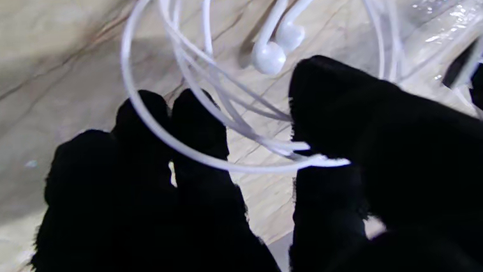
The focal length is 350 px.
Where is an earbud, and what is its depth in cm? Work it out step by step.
Pixel: (267, 53)
Endpoints: (252, 58), (286, 58)
Apparent size = 286 - 252 = 34 px
Real size ≈ 1.8 cm
Depth = focal length × real size / apparent size = 350 × 1.8 / 34 = 18.5 cm
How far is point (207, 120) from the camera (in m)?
0.113
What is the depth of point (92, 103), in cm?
13.8
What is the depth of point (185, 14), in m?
0.132
